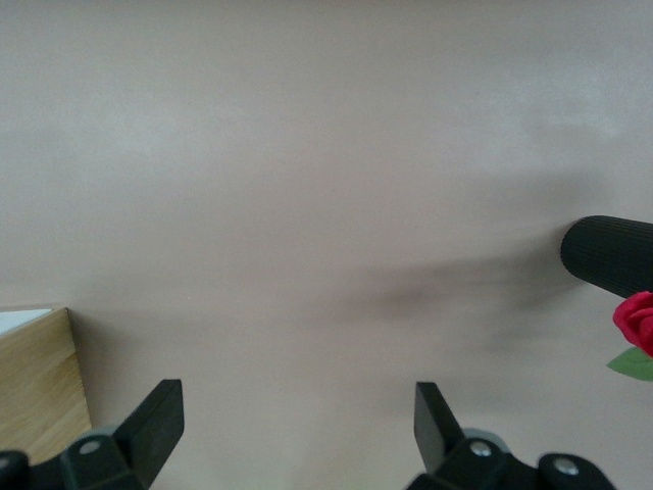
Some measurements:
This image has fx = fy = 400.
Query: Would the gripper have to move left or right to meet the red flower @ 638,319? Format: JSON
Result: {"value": "right"}
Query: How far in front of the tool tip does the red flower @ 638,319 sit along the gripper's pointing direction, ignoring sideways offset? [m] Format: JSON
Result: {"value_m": 0.065}
